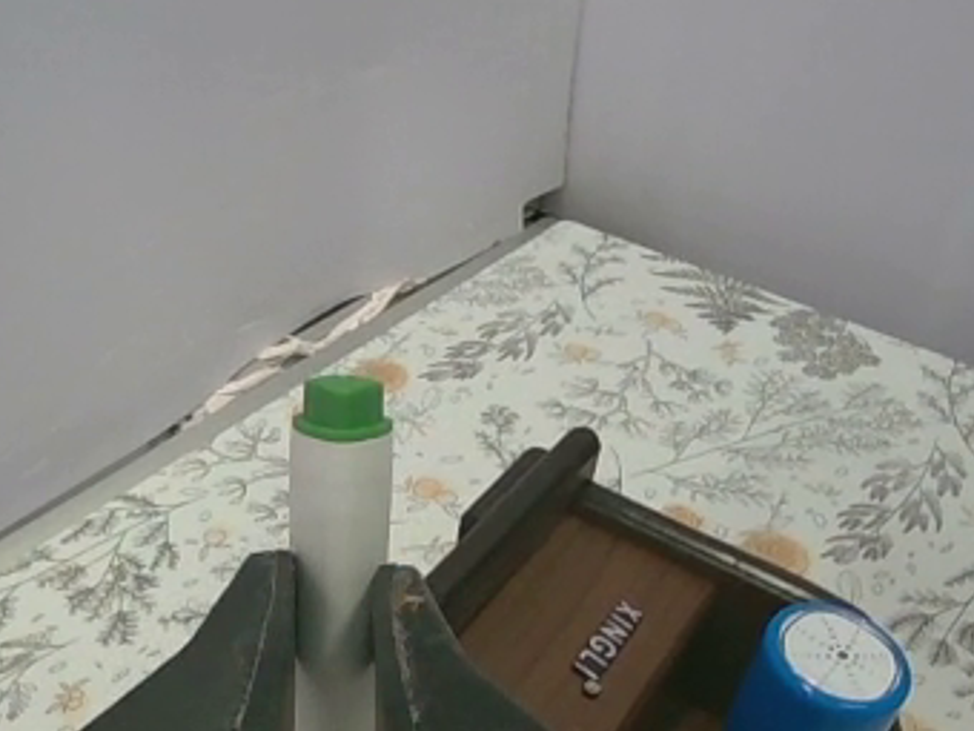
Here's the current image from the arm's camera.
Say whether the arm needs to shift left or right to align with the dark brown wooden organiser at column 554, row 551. I'm going with right.
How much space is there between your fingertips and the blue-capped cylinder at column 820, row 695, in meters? roughly 0.108 m
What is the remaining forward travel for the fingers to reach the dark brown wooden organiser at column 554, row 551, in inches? Around 2.7 in forward.
